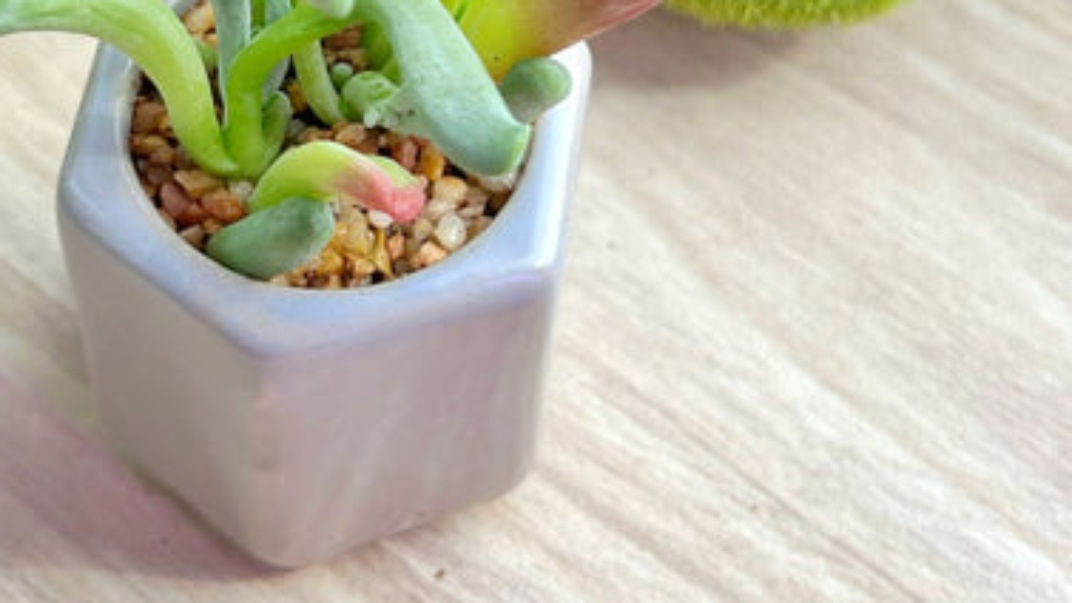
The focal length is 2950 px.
camera to the hexagonal pot located at x=314, y=362 distance pls
(in cm) Leave out the unit.
32.8
Order the spot at x=965, y=146 and the spot at x=149, y=209 by distance to the camera: which is closest?
spot at x=149, y=209
Say how far the spot at x=965, y=146 is from the hexagonal pot located at x=314, y=362. (in cm) Leave out the unit.
13.7
In this picture, how far from the camera is the spot at x=914, y=524 (cm)? Leave out the unit.
38.8
Could you work out the distance between the spot at x=149, y=209 and the spot at x=914, y=524 (cm)? Leave out the unit.
12.1
distance camera the spot at x=888, y=453
(in cm) Leave out the unit.
39.4
